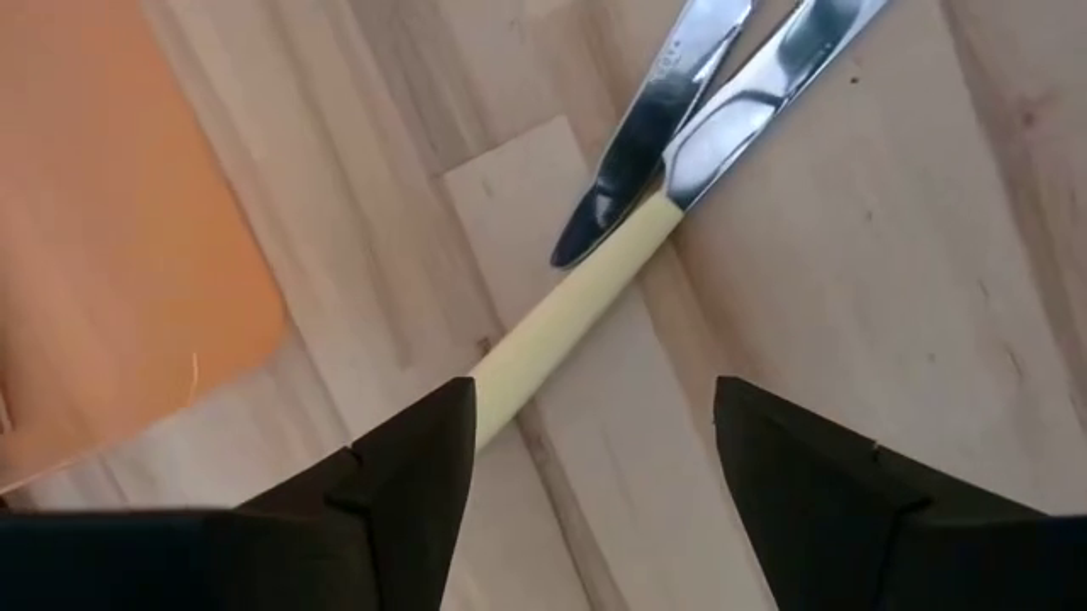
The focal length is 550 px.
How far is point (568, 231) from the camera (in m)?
0.162
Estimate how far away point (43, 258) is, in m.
0.209
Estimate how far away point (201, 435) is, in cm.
21.1
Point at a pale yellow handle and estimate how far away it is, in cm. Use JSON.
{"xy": [512, 374], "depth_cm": 16.6}
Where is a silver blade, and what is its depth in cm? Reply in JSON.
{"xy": [707, 51], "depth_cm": 14.3}
